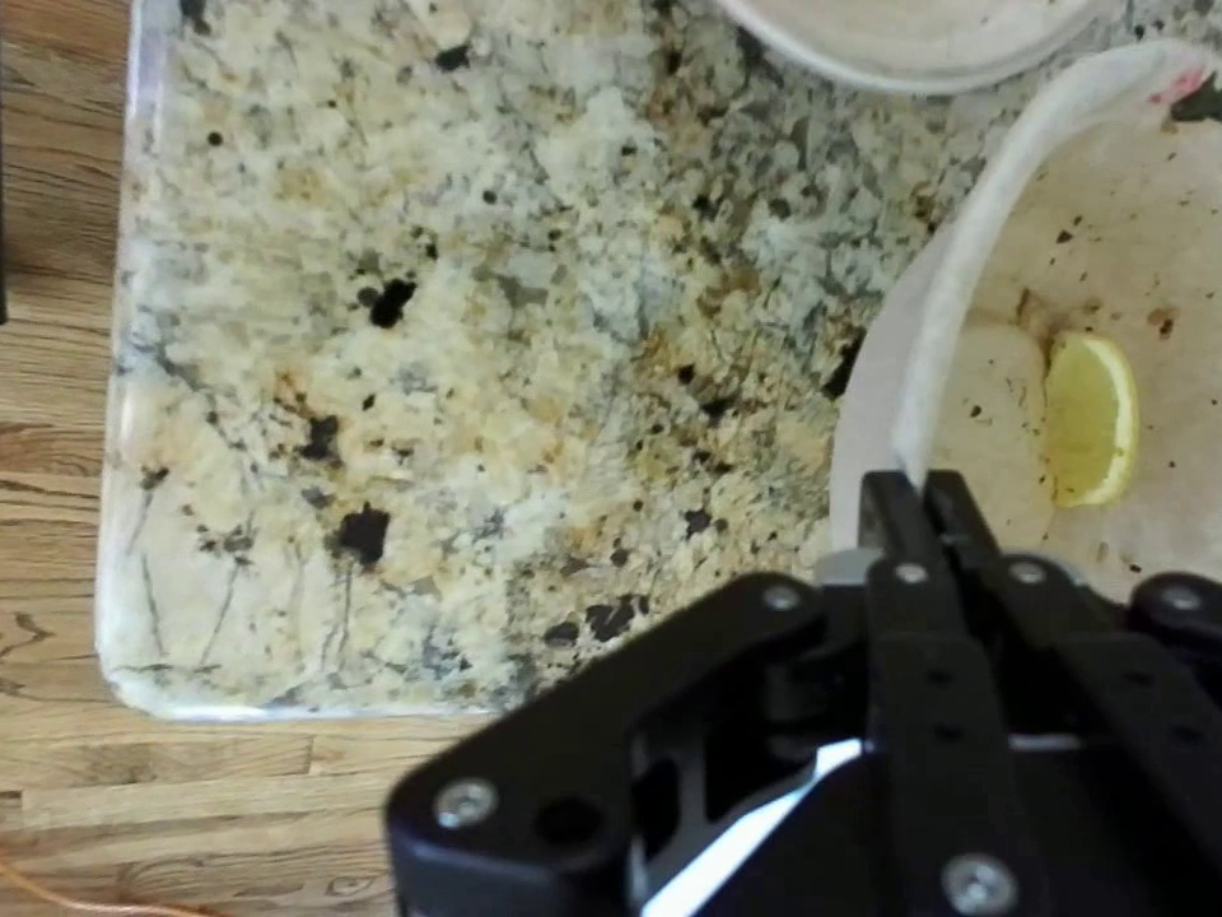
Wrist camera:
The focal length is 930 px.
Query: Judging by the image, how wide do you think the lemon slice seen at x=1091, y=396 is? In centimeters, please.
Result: Approx. 2.3 centimeters
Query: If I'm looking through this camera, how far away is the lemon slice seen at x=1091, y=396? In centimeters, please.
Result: Approx. 24.2 centimeters
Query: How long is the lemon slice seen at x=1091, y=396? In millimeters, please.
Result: Approx. 45 millimeters
